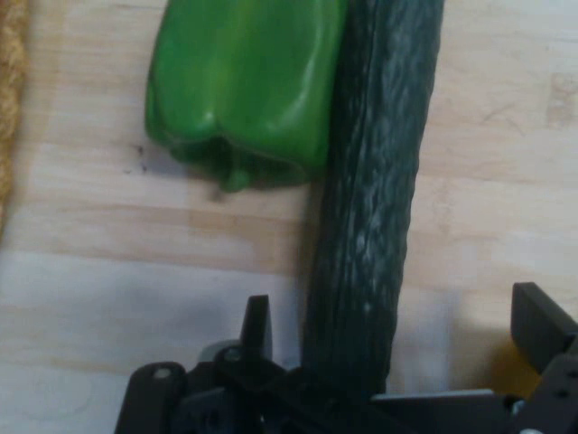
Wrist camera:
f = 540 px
[request] Camera-to-spot at pixel (392, 95) range? I need it in m. Reply in plain English.
[reply] Approximately 0.191m.
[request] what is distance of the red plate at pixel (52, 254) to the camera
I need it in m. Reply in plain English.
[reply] The camera can't see the red plate from here.
[request] Give me the range from the camera to the spot at pixel (406, 138). I need it in m. Reply in plain English.
[reply] I'd say 0.194m.
[request] Along the viewing direction, how far away is the cucumber at pixel (375, 208)? I need it in m. Reply in plain English.
[reply] I'd say 0.193m.
